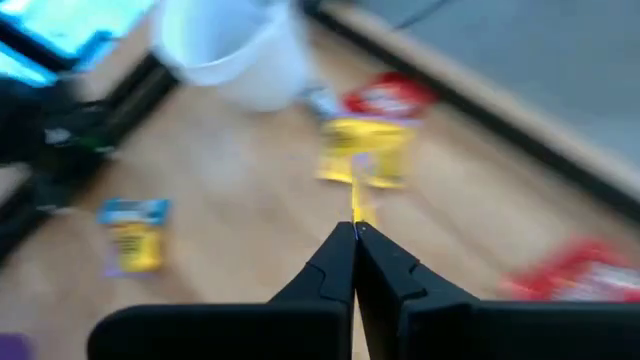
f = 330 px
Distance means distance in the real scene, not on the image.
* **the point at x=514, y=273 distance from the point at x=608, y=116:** 6.5 inches
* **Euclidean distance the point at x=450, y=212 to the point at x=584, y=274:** 4.3 inches
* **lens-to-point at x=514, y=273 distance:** 10.6 inches
